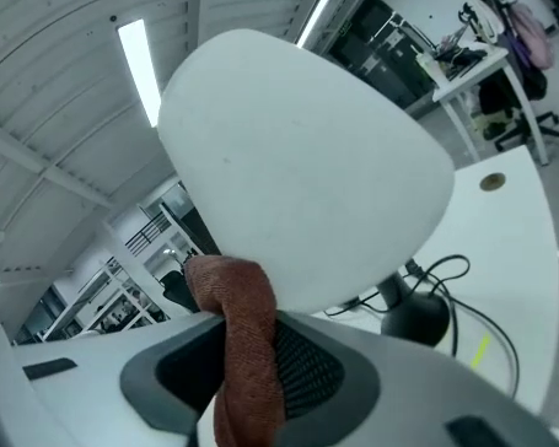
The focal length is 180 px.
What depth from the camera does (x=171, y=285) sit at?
6.497 ft

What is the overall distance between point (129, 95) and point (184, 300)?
2.509 m

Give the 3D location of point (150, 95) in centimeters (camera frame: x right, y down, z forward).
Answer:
(-115.6, -120.8, 124.8)

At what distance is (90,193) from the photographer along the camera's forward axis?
5.757ft

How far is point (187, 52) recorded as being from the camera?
1.501 m

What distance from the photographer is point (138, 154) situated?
90.75 inches

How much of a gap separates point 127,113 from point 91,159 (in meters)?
0.762

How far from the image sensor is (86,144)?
1.342m

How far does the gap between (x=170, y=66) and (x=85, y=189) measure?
194.6cm

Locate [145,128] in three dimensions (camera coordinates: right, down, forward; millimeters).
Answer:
(-1848, -1363, 2016)

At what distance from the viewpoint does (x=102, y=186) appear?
208.4cm

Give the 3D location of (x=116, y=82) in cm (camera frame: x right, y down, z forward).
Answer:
(-156.6, -142.3, 112.5)

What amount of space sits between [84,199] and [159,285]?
1.856 m

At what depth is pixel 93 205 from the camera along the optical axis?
2.188 meters

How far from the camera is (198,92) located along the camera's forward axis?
3.74 inches

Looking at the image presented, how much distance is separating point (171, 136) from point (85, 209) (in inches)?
142.07

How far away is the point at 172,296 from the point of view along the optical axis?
191.3 cm

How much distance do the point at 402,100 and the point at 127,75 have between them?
203.30 inches
